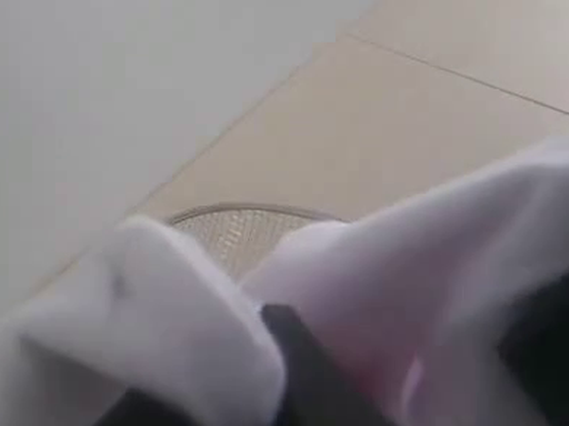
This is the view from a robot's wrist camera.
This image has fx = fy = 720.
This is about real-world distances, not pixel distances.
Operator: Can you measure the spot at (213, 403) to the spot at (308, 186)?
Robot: 580 mm or so.
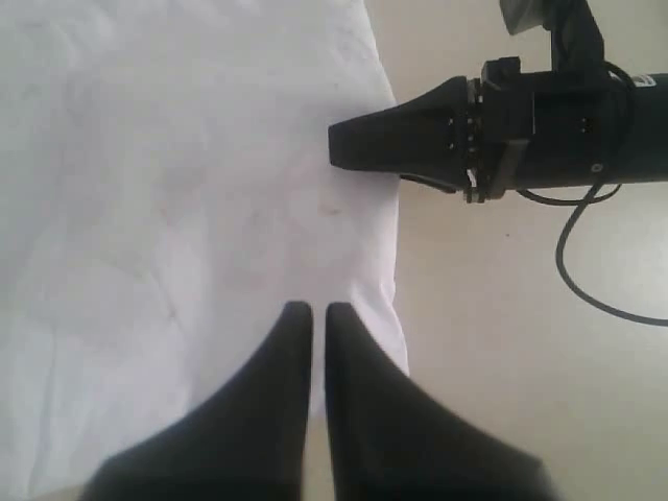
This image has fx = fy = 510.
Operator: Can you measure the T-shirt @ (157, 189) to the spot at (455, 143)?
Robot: 163 mm or so.
